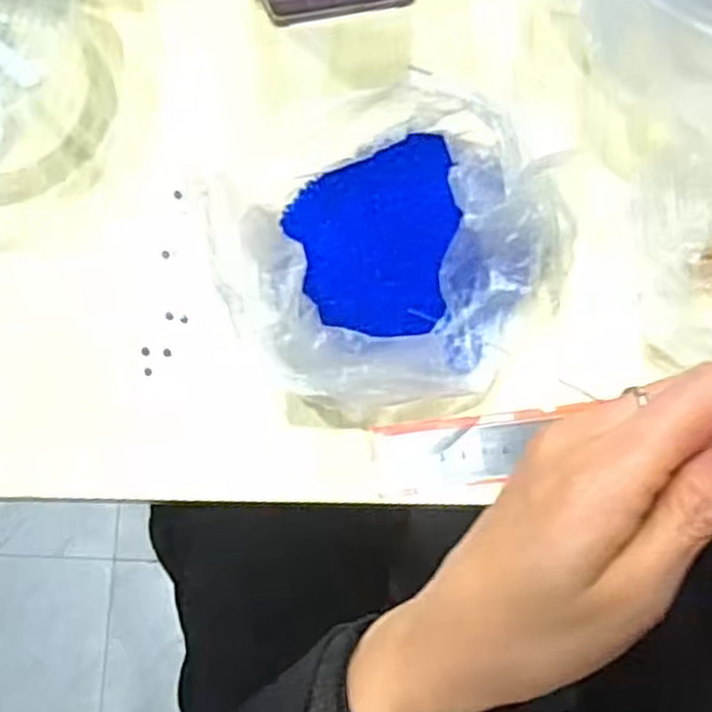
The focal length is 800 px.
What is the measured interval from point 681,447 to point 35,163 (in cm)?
37.7

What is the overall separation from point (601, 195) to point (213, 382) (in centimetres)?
21.2

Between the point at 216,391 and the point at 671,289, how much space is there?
0.719 feet

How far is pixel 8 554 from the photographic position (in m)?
0.89

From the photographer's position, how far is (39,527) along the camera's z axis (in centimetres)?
89.1

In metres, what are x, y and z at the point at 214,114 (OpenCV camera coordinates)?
(-0.074, -0.121, 0.454)

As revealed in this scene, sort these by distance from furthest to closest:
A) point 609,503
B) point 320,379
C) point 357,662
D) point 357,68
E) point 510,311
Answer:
point 357,68
point 510,311
point 320,379
point 357,662
point 609,503

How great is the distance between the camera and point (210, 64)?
46.4 centimetres

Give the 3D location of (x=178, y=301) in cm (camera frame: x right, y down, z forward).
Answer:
(-9.0, -2.4, 41.9)

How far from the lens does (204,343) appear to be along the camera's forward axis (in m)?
0.41

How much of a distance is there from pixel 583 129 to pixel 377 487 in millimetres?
205

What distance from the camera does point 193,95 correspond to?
1.510ft

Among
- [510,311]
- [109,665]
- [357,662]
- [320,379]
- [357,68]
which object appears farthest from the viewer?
[109,665]

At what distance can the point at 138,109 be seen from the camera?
18.17 inches

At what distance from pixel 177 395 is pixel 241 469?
0.05m

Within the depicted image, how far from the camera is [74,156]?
0.46 meters

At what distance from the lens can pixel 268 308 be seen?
13.39 inches

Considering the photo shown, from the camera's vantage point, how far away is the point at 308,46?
1.514ft

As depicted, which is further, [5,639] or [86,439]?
[5,639]

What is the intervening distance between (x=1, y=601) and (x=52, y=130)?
0.63m

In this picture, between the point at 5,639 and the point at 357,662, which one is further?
the point at 5,639

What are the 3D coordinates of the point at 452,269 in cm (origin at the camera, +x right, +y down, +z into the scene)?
(4.4, -3.6, 38.3)
